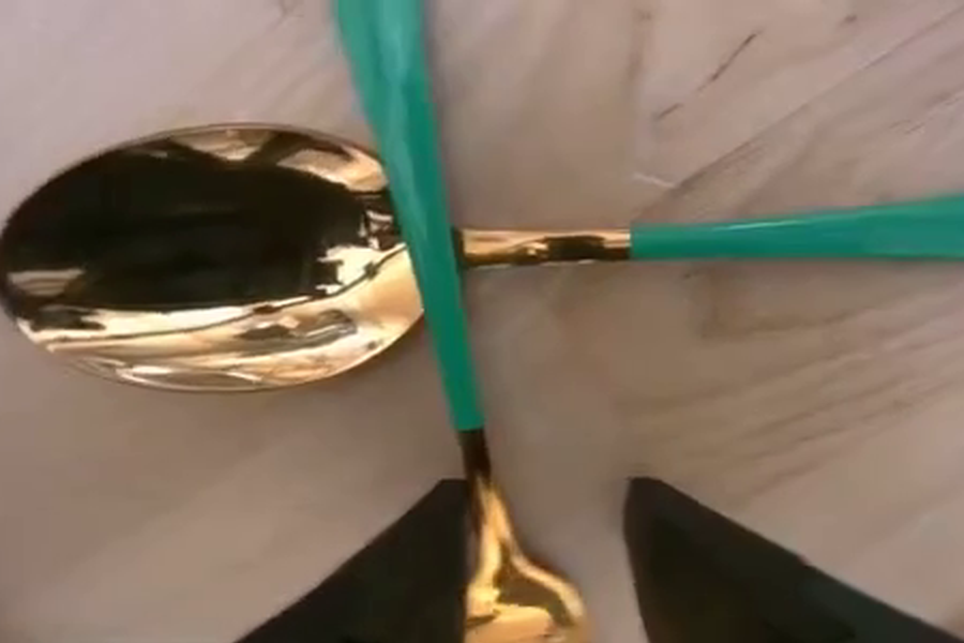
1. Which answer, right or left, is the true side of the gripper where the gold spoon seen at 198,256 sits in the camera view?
left
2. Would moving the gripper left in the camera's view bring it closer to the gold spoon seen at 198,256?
yes
